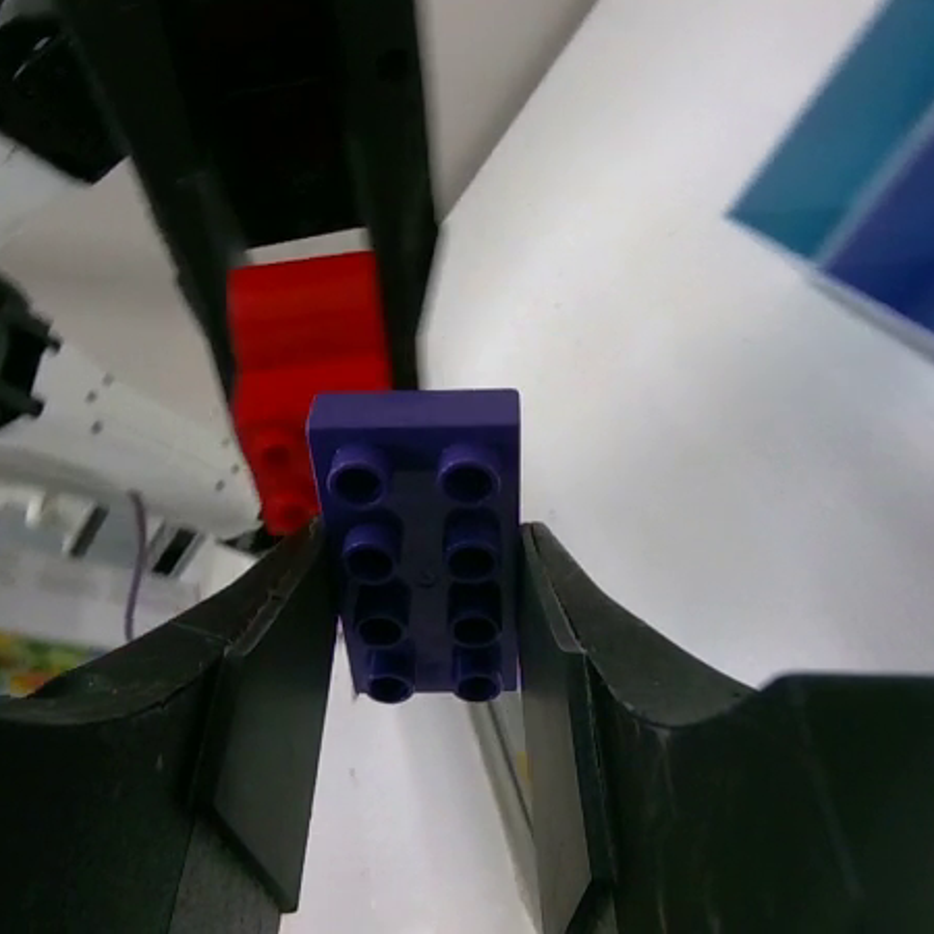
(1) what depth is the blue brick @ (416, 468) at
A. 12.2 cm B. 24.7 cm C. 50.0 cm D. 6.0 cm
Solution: A
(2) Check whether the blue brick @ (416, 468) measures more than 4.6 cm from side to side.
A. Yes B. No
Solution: B
